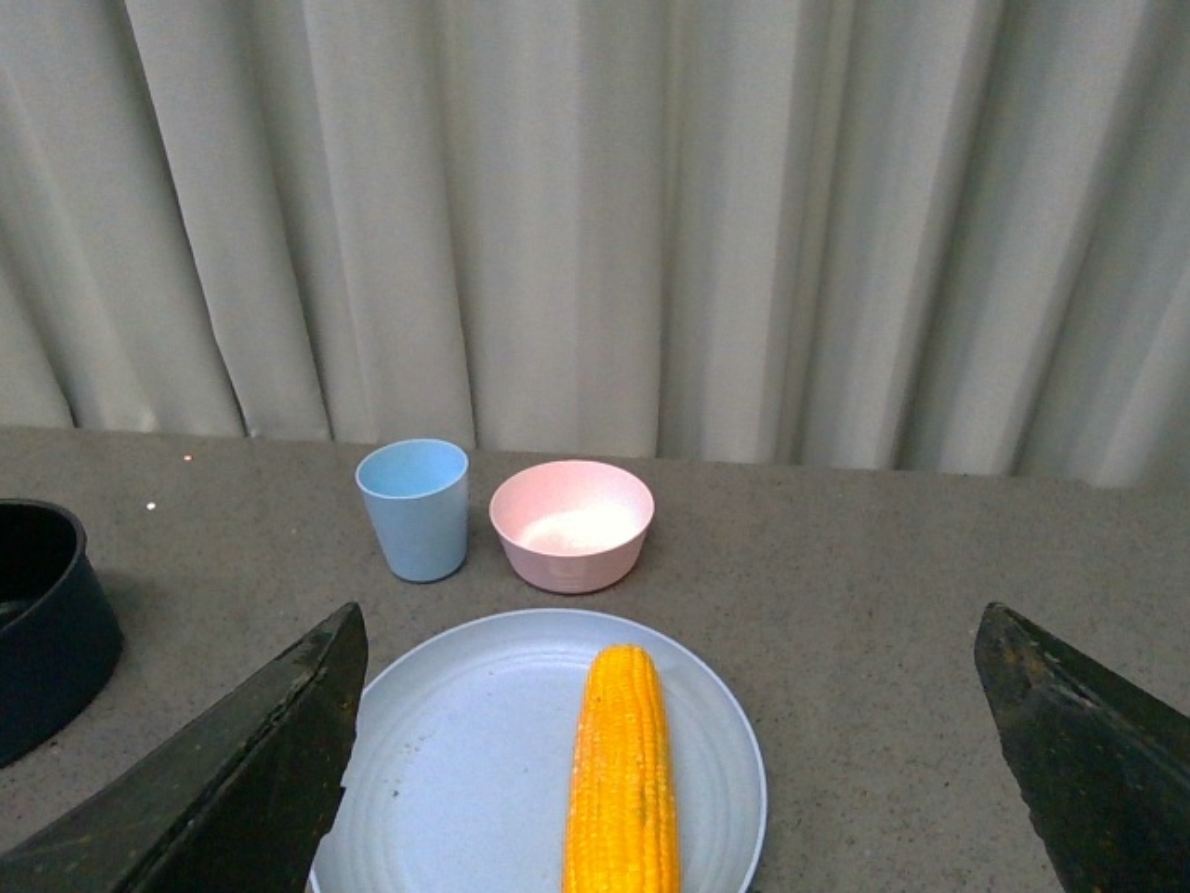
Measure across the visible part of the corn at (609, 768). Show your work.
True size ≈ 4.6 cm
Endpoints: (573, 768), (670, 768)
Size in the image = 670 - 573 = 97 px
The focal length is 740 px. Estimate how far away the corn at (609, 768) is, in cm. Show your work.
Distance from the camera = focal length · true size / size in the image = 740 · 4.6 / 97 = 35.1 cm
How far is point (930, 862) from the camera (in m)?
0.356
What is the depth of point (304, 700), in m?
0.081
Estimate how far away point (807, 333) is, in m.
0.659
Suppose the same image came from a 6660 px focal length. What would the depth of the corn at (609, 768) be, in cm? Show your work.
Distance from the camera = focal length · true size / size in the image = 6660 · 4.6 / 97 = 315.8 cm
